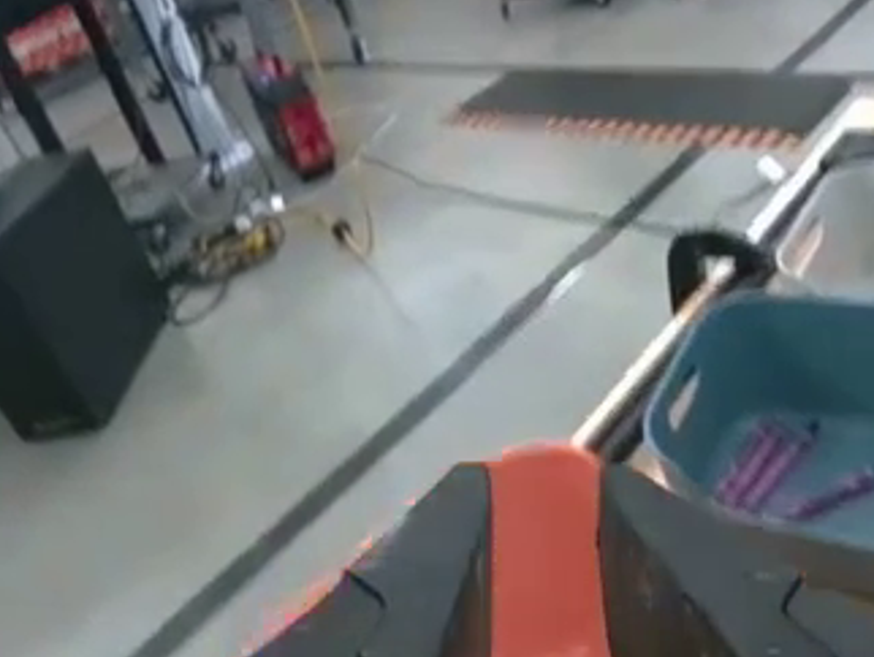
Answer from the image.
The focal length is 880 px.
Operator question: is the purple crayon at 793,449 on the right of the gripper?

Yes.

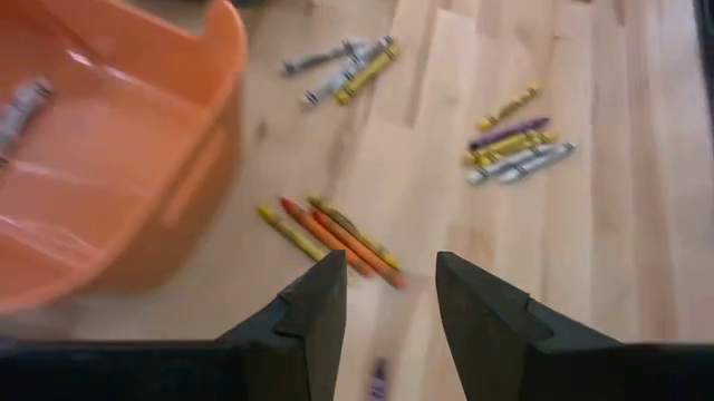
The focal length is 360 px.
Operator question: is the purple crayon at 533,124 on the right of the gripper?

Yes.

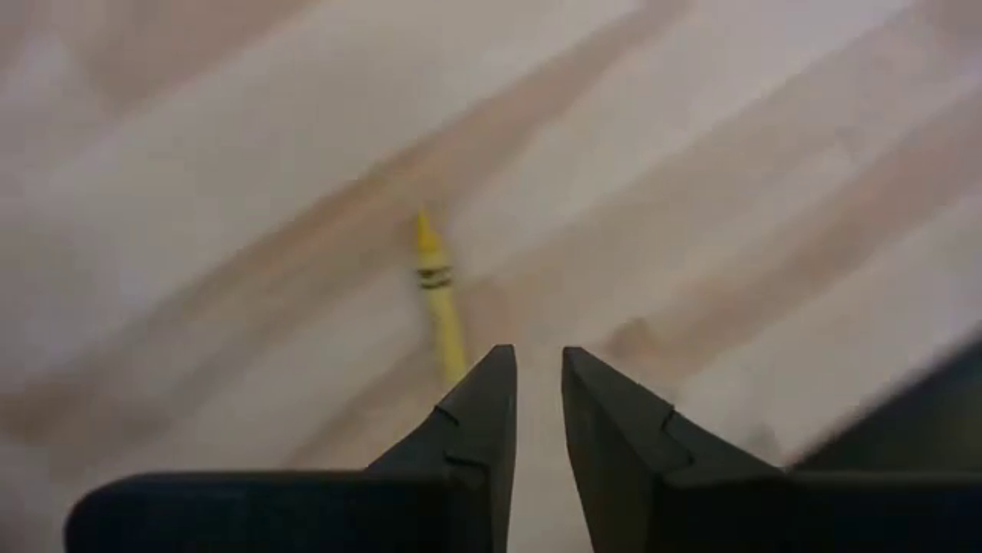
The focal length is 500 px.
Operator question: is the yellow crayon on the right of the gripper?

No.

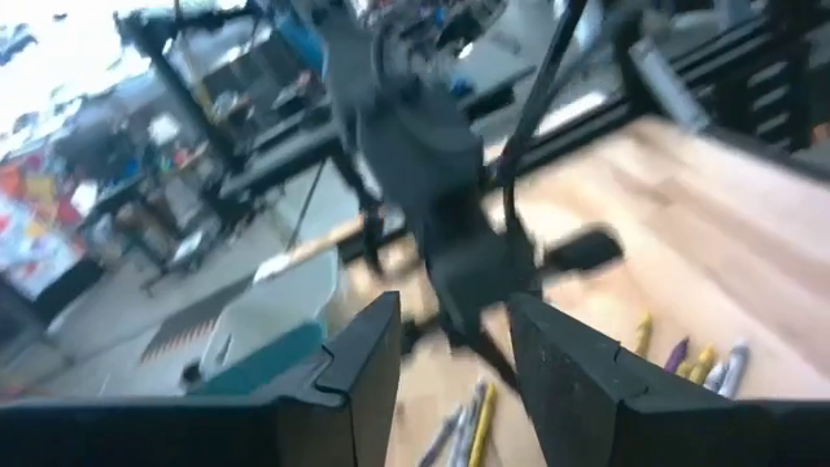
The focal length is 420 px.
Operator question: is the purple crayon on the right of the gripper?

Yes.

